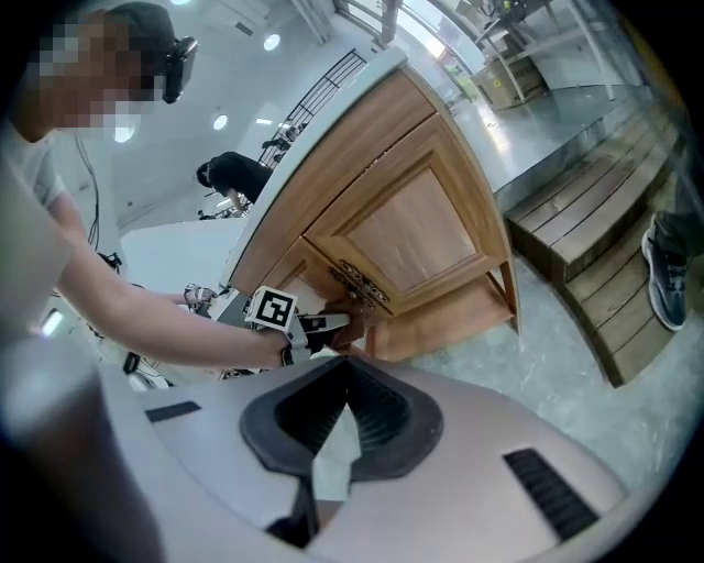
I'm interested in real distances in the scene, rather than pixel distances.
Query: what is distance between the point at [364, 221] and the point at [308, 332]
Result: 8.5 in
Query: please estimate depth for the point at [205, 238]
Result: 129.3 in
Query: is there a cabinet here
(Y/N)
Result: Y
